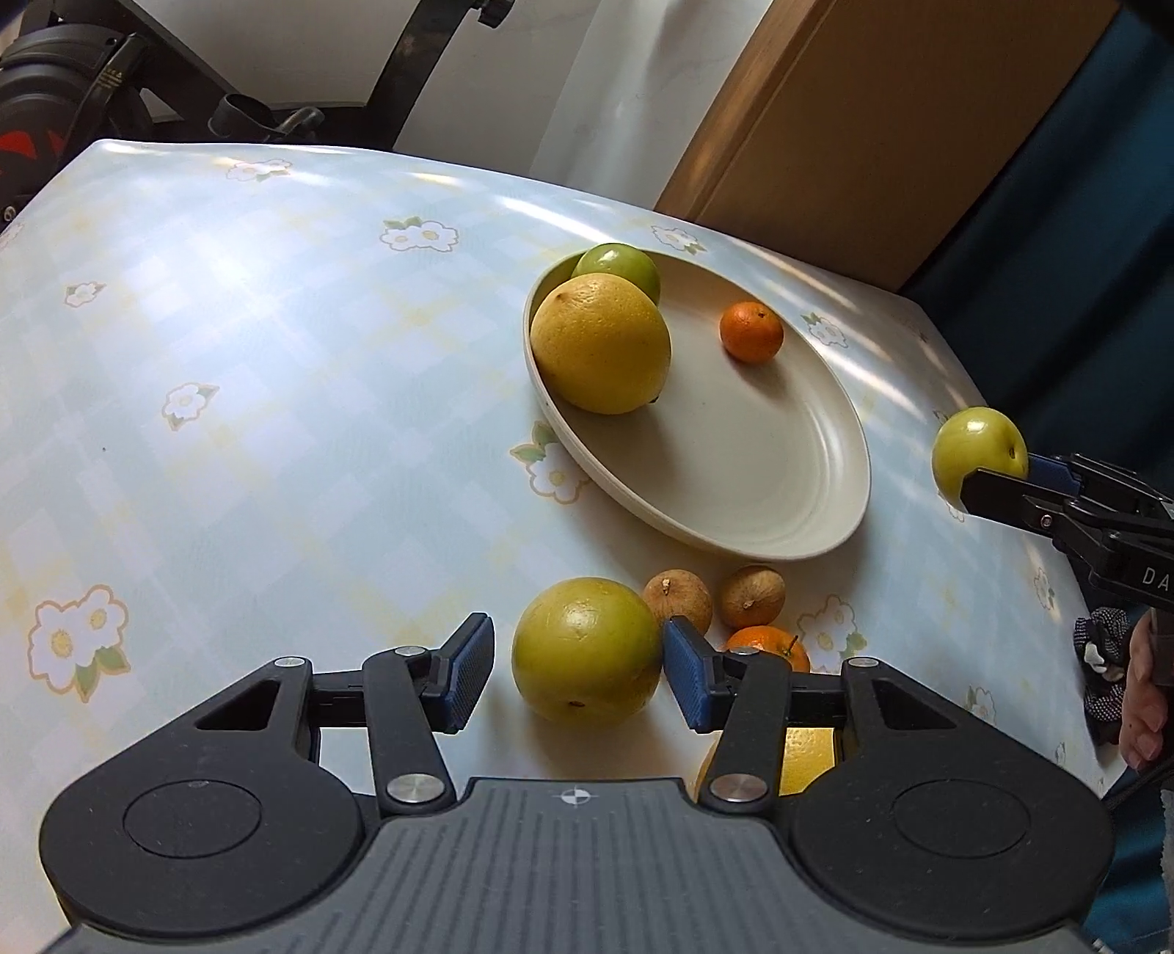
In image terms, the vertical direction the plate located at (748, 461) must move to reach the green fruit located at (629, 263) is up.
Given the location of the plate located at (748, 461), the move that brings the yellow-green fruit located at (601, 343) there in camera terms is 0.076 m right, 0.042 m down and 0.060 m forward.
